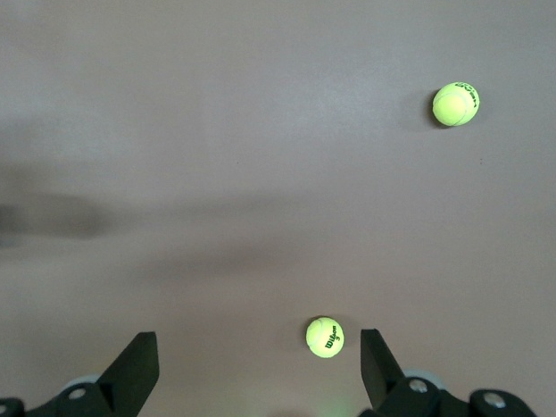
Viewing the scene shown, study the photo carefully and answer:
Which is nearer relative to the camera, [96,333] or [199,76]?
[199,76]

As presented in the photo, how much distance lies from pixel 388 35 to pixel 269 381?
2.199 ft

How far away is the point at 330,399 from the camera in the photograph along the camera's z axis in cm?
68.9

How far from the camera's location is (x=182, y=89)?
584mm

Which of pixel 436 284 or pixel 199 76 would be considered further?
pixel 436 284

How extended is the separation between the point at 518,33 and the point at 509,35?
1.4cm

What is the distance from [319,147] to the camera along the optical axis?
595mm

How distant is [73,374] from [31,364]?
8.5cm

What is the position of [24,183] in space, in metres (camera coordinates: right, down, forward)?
(-0.458, -0.045, 0.624)

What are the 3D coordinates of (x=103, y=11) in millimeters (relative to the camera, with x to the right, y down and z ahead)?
(-286, -323, 564)

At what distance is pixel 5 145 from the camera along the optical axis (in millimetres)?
612

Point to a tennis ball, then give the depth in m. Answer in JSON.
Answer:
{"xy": [325, 337], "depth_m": 0.605}

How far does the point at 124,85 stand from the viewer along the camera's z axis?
0.59 meters

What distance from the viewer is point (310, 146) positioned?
59.5cm

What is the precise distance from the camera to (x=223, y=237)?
2.073ft

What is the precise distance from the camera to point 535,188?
59.3 cm

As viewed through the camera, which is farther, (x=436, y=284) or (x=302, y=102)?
(x=436, y=284)

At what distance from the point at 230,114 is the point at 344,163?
21.3 cm
